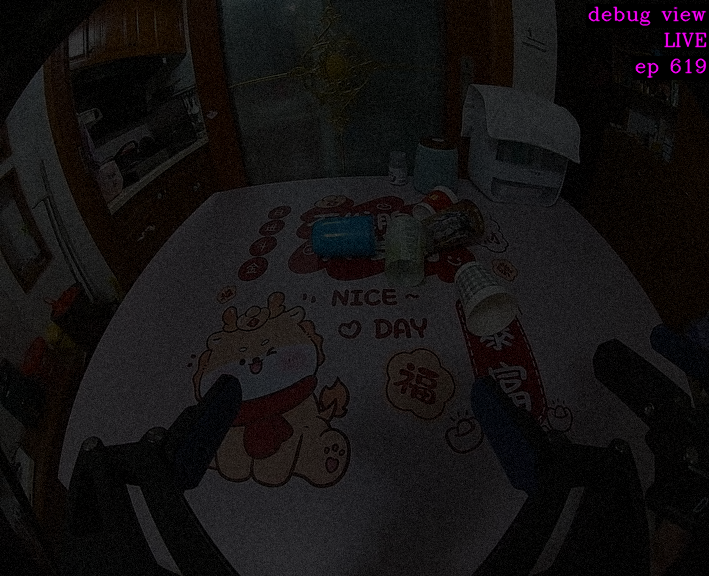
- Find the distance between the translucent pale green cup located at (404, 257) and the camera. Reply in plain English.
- Relative to the camera, the translucent pale green cup located at (404, 257) sits at a depth of 0.366 meters.
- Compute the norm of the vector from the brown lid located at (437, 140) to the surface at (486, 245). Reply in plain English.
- The brown lid located at (437, 140) and the surface at (486, 245) are 0.285 meters apart.
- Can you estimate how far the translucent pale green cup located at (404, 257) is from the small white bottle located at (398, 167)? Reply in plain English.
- A straight line from the small white bottle located at (398, 167) to the translucent pale green cup located at (404, 257) would be 0.385 meters long.
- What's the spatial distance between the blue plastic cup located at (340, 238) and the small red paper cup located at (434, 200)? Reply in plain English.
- The direct distance between the blue plastic cup located at (340, 238) and the small red paper cup located at (434, 200) works out to 0.206 meters.
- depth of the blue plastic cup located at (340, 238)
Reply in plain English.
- The blue plastic cup located at (340, 238) has a depth from the camera of 0.420 meters.
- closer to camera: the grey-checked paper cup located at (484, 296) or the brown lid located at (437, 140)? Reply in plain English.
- Of the two, the grey-checked paper cup located at (484, 296) and the brown lid located at (437, 140), the one nearest the camera is the grey-checked paper cup.
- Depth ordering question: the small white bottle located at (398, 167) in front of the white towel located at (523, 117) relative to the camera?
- no
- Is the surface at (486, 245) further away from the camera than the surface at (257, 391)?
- yes
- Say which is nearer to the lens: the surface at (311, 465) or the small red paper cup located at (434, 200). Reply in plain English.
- Of the surface at (311, 465) and the small red paper cup located at (434, 200), the lower depth value goes to the surface at (311, 465).
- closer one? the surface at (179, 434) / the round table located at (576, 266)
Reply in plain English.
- Comparing how far the surface at (179, 434) and the round table located at (576, 266) are from the camera, the nearer is the surface at (179, 434).
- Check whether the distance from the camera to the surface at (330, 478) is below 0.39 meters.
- yes
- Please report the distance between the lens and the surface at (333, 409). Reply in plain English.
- The estimated depth of the surface at (333, 409) from the camera is 0.281 meters.
